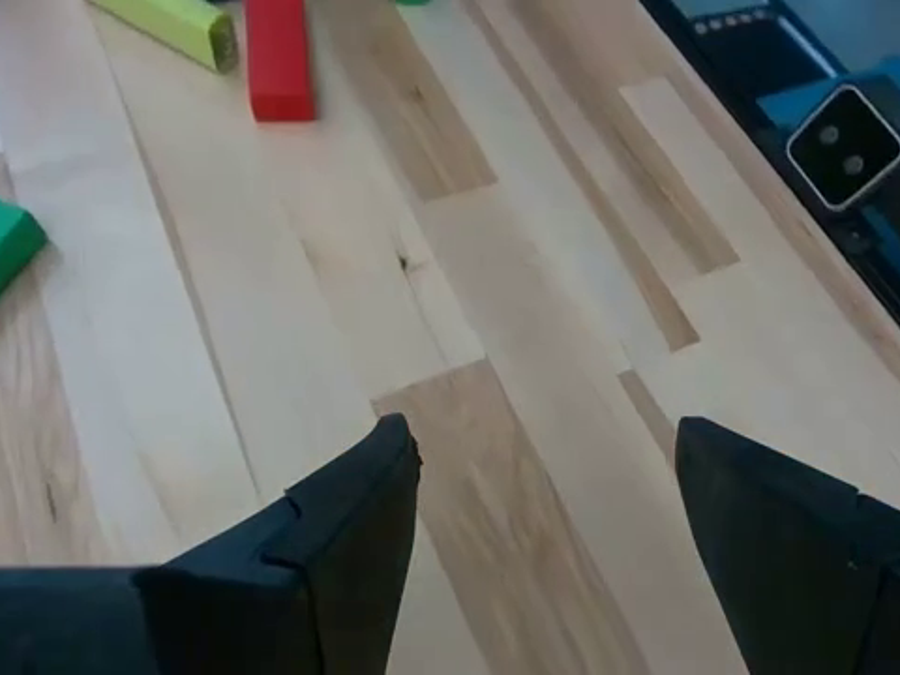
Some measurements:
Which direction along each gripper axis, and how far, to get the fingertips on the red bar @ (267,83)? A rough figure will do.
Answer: Measured from the fingertips in the end effector's frame, the red bar @ (267,83) lies 10 centimeters to the left, 7 centimeters up and 17 centimeters forward.
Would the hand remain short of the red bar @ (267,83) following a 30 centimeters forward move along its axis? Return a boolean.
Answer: false
